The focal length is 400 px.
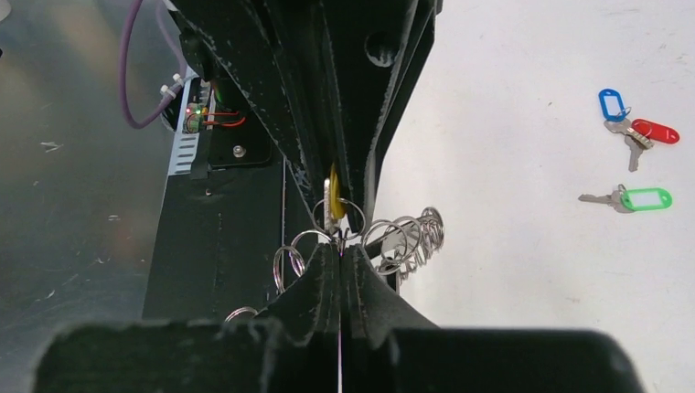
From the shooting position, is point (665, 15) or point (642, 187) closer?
point (642, 187)

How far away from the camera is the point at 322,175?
0.421 feet

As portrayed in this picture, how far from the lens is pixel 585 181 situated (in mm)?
405

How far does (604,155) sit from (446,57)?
21.5 cm

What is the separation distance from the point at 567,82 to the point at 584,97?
2.7 cm

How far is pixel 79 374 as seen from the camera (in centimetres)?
3.0

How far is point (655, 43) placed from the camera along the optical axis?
1.625ft

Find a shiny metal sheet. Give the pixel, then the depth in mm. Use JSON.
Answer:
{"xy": [48, 211], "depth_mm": 417}

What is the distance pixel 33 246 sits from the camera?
398 mm

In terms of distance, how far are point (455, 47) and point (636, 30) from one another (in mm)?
233

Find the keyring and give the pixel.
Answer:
(410, 234)

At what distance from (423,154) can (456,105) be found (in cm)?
8.2

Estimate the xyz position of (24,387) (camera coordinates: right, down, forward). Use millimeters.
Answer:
(-279, 164, 332)

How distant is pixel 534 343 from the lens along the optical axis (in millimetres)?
32

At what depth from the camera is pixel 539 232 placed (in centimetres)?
38.1

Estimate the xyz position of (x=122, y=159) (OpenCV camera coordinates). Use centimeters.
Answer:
(-25.7, -4.2, 44.7)

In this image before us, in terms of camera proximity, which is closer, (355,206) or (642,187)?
(355,206)

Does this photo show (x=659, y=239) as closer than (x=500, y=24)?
Yes

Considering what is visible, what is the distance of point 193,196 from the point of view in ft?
1.365
